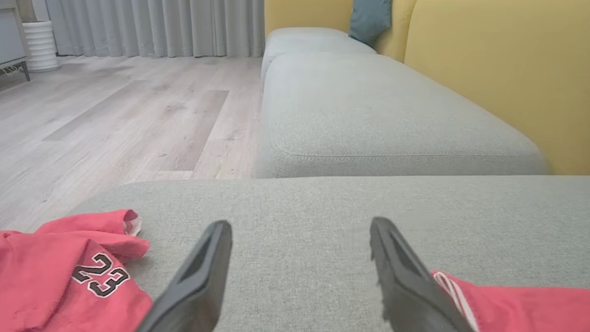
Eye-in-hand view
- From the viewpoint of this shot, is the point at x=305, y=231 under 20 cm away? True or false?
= False.
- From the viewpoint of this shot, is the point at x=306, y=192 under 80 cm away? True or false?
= True.
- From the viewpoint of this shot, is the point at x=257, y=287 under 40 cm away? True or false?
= True.
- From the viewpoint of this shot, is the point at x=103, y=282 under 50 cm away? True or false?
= True.
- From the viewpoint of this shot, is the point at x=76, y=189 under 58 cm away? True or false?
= False.
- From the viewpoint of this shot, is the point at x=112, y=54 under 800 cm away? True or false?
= True.
